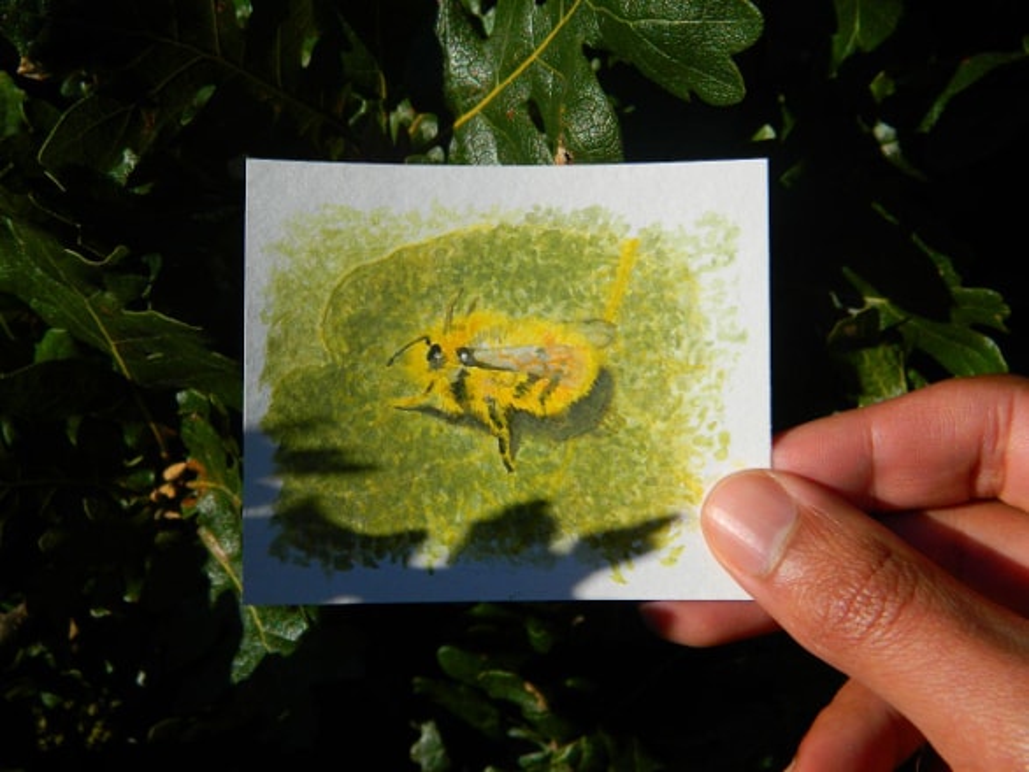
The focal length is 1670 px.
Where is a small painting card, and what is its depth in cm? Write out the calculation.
Pixel: (501, 376)
Edge pixels: (248, 428), (764, 323)
Apparent size = sqrt((764 - 248)^2 + (428 - 323)^2) = 527 px
True size: about 8.9 cm
Depth = focal length * true size / apparent size = 1670 * 8.9 / 527 = 28.2 cm
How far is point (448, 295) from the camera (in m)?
0.282
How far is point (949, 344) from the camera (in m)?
0.314
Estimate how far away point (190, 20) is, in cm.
27.1
